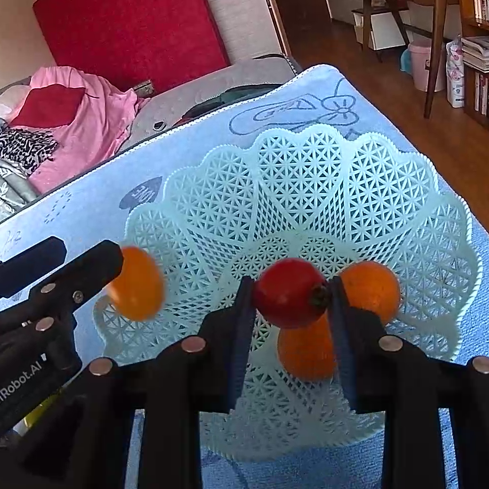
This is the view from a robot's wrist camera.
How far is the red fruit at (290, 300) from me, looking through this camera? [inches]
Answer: 4.3 inches.
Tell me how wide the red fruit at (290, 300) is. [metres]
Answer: 0.027 metres or so.
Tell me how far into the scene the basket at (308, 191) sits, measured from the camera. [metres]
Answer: The basket at (308, 191) sits about 0.237 metres away.
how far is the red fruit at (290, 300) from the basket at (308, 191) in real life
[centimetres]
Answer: Roughly 13.7 centimetres in a straight line.
